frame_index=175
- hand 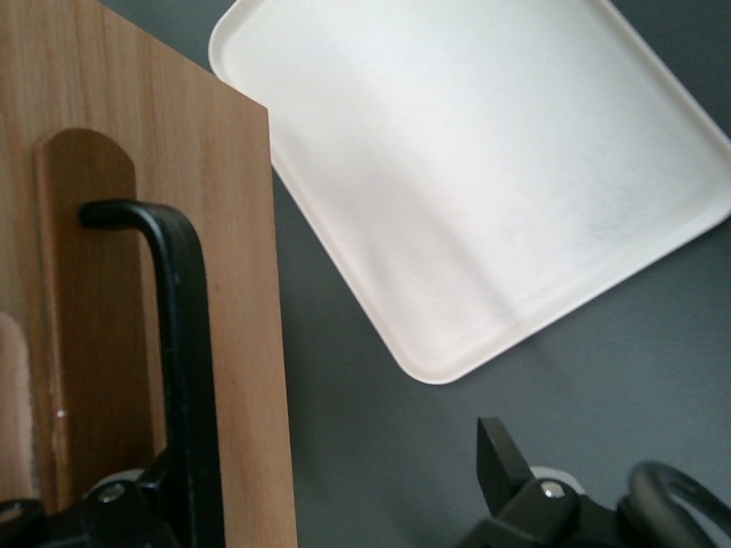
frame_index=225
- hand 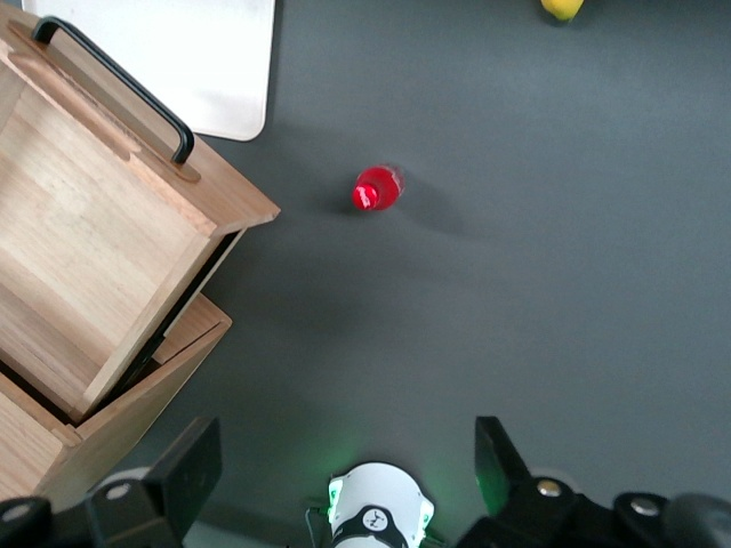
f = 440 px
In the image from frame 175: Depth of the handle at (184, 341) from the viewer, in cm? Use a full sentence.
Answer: The distance between the camera and the handle at (184, 341) comes out to 11.3 cm.
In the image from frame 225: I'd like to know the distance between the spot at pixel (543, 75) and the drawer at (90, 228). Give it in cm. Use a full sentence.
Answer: The distance from the spot at pixel (543, 75) to the drawer at (90, 228) is 58.2 cm.
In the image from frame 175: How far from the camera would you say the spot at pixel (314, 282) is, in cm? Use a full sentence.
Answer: In camera coordinates, the spot at pixel (314, 282) has a depth of 39.7 cm.
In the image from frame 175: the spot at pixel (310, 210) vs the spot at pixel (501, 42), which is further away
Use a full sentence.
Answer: As for the spot at pixel (310, 210) and the spot at pixel (501, 42), the farther away is the spot at pixel (310, 210).
